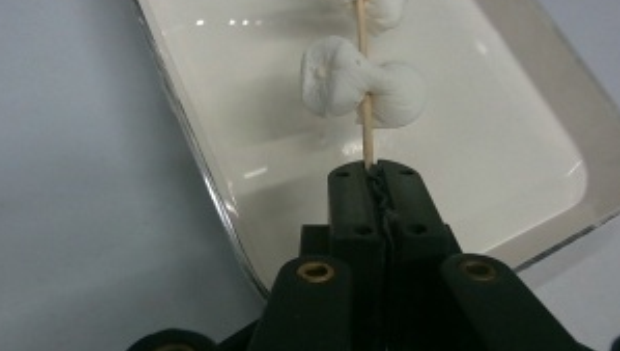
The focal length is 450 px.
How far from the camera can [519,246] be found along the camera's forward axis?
0.14 meters

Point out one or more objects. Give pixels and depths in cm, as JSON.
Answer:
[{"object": "shallow white square tray", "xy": [604, 160], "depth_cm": 16.1}, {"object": "skewer", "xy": [365, 131], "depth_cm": 10.7}]

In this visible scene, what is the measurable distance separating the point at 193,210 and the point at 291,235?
0.03 m

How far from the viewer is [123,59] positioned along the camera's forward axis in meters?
0.14

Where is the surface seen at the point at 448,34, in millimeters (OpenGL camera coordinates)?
(57, 57, -182)

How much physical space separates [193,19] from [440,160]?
0.09m

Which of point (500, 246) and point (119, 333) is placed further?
point (500, 246)

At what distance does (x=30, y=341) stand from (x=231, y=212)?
0.168ft

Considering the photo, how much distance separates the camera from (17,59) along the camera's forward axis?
5.05 inches

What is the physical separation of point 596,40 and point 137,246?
22.7cm

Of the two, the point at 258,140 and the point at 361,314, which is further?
the point at 258,140

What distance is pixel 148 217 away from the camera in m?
0.12

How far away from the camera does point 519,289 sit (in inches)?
2.56

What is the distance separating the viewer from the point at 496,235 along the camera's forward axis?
0.471 feet

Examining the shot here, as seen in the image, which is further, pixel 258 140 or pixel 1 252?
pixel 258 140

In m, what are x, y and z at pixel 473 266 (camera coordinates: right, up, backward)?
(0.027, -0.015, -0.072)

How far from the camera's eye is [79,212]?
0.374 ft

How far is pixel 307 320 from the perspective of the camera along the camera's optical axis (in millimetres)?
60
